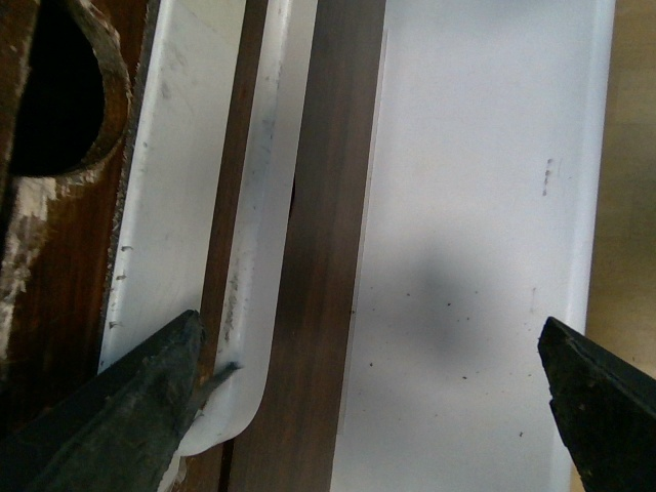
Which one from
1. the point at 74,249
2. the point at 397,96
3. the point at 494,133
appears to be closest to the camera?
the point at 74,249

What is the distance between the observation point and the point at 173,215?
0.10m

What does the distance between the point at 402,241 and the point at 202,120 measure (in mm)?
158

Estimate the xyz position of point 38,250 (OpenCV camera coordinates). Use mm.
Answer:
(-59, 0, 83)

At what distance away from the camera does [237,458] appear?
0.476 feet

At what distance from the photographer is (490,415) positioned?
0.21 m

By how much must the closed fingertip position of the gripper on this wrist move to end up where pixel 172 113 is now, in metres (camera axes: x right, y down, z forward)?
(-0.050, -0.053, 0.001)

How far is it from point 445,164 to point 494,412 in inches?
5.52

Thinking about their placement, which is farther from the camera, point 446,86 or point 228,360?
point 446,86

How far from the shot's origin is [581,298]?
0.681 ft

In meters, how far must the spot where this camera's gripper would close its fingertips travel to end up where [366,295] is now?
0.15

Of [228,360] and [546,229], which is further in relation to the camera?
[546,229]

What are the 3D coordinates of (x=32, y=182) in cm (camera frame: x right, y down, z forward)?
(-6.0, -1.4, 8.2)

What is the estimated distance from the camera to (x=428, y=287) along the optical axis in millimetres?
236

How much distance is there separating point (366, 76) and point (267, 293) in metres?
0.18

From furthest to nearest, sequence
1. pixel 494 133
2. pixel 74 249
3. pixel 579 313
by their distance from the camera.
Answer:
1. pixel 494 133
2. pixel 579 313
3. pixel 74 249

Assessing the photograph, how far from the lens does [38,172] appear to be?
86 millimetres

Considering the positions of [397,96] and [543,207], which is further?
[397,96]

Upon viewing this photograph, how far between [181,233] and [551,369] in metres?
0.10

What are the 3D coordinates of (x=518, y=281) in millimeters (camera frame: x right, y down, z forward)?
(102, 16, 218)

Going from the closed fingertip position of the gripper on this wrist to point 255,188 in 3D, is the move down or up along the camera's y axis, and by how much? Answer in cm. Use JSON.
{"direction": "up", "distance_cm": 3.3}

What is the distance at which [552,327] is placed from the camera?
0.312ft

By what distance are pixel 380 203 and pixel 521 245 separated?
0.08 m

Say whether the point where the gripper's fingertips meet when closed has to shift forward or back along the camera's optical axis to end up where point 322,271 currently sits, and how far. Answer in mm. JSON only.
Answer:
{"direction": "forward", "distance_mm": 100}

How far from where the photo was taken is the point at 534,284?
21.5 cm

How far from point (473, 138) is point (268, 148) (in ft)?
0.58

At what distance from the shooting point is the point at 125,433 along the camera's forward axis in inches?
2.75
